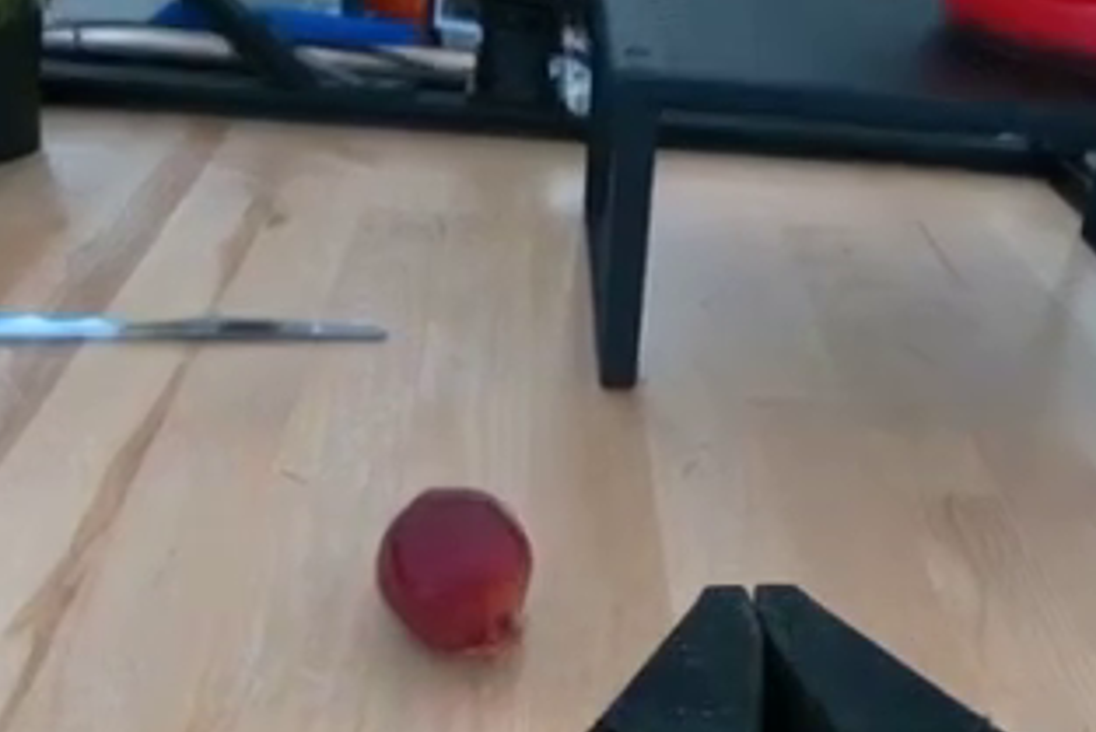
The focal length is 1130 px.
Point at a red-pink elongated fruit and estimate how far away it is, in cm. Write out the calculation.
Location: (456, 541)
Edge pixels: (455, 488), (455, 653)
Span in the image = 653 − 488 = 165 px
Physical span ≈ 4.9 cm
Distance from the camera = focal length × physical span ÷ span in the image = 1130 × 4.9 ÷ 165 = 33.6 cm
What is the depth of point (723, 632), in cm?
9.2
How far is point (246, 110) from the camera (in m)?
0.713
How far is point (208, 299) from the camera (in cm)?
51.3
